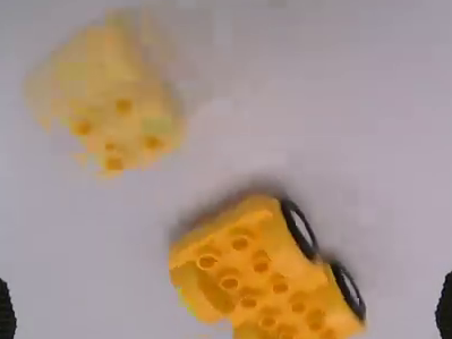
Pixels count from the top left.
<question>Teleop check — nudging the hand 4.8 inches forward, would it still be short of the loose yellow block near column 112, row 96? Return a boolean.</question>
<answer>false</answer>
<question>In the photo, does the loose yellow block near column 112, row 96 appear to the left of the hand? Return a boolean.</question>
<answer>true</answer>
